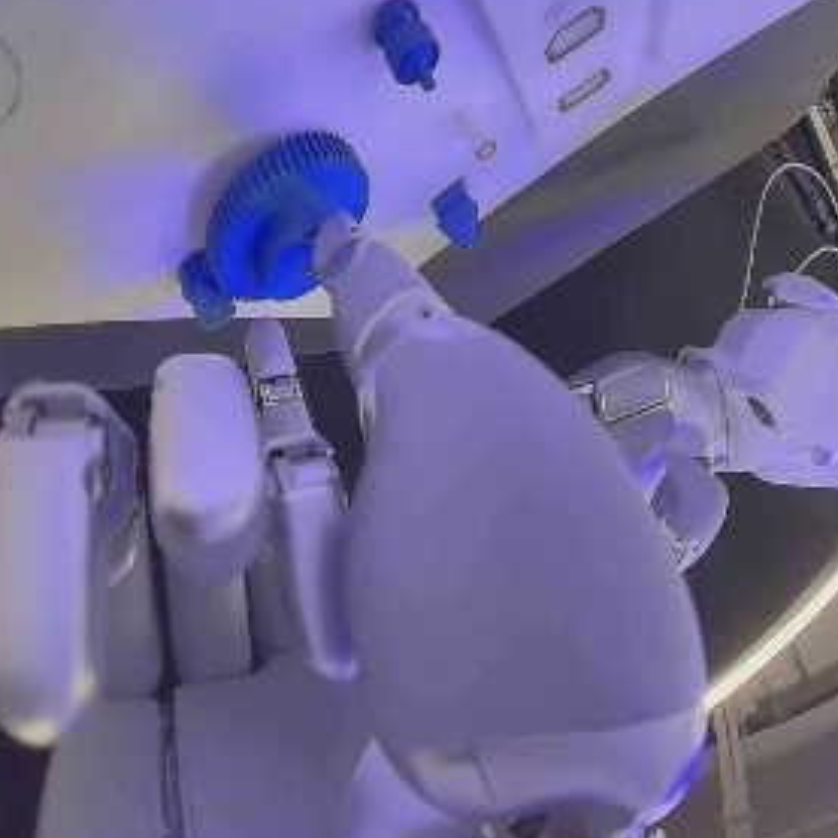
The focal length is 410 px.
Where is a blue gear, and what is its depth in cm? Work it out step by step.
Location: (264, 219)
Endpoints: (230, 295), (338, 137)
Size in the image = √((338 − 230)² + (295 − 137)²) = 191 px
Actual size ≈ 5.8 cm
Distance from the camera = focal length × actual size ÷ size in the image = 410 × 5.8 ÷ 191 = 12.5 cm
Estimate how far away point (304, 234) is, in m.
0.118
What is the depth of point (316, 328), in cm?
29.3
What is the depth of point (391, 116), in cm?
12.9
